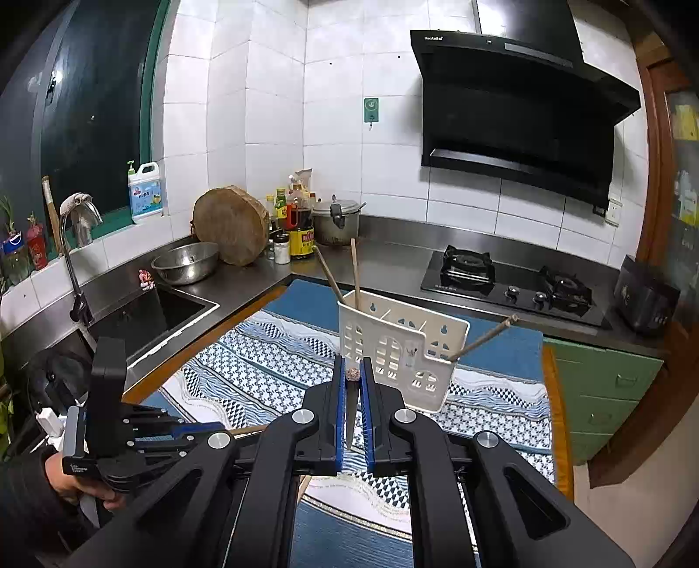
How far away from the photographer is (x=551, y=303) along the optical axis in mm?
753

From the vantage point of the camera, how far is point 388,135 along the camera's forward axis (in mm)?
1070

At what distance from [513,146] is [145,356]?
1.406 meters

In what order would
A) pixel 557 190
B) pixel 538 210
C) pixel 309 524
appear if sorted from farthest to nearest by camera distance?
pixel 538 210 > pixel 557 190 > pixel 309 524

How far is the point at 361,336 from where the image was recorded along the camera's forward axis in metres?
0.400

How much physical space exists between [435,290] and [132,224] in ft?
3.949

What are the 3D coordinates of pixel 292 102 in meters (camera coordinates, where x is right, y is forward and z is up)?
(-0.274, 1.046, 0.957)

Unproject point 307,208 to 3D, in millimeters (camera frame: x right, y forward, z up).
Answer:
(-158, 995, 345)

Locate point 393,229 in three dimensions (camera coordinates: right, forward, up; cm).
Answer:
(21.5, 124.4, 32.6)

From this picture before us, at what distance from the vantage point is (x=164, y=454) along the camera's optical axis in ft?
0.523

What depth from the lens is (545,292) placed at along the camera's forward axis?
2.692 feet

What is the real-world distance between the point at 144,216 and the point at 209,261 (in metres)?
0.382

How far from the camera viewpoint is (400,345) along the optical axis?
36.3 cm

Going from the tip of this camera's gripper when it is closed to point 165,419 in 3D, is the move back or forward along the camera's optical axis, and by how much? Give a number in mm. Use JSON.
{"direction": "forward", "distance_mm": 82}

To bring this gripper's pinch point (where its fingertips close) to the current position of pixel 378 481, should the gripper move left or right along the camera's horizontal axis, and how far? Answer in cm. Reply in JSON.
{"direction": "right", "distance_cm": 3.7}

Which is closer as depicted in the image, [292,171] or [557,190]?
[557,190]

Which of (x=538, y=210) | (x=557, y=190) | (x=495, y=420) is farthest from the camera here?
(x=538, y=210)

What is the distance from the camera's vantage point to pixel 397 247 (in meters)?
1.210

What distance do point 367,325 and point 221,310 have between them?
49.0cm

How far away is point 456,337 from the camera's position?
370mm

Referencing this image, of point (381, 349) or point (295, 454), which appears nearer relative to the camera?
point (295, 454)

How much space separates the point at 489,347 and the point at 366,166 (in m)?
1.013

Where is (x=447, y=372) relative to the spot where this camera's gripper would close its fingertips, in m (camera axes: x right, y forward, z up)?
(0.136, 0.216, -0.068)

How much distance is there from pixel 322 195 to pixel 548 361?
124.1 cm

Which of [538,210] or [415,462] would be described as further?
[538,210]

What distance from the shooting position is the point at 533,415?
344 millimetres

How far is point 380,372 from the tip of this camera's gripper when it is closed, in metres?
0.293
